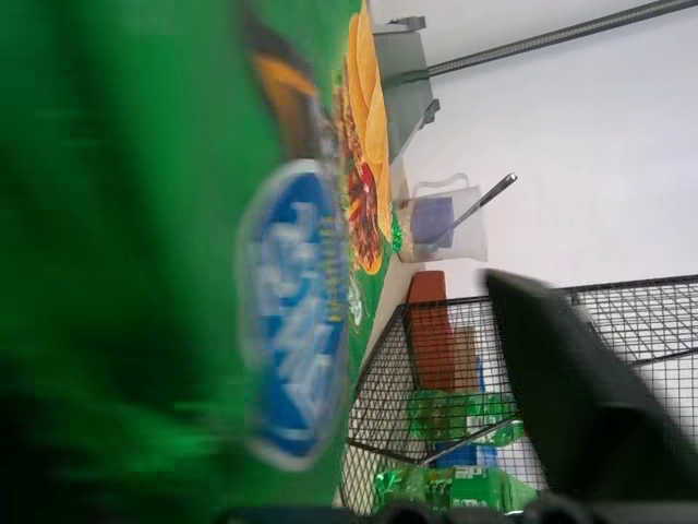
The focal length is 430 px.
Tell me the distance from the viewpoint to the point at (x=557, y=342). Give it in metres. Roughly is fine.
0.07 metres.
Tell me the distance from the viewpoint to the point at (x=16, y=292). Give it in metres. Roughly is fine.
0.06 metres.
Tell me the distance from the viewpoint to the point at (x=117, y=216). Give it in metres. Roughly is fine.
0.06 metres.
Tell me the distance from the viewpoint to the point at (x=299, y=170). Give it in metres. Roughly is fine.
0.09 metres.
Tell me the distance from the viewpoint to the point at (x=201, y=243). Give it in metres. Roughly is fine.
0.07 metres.
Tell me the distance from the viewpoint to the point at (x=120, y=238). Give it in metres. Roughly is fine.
0.06 metres.
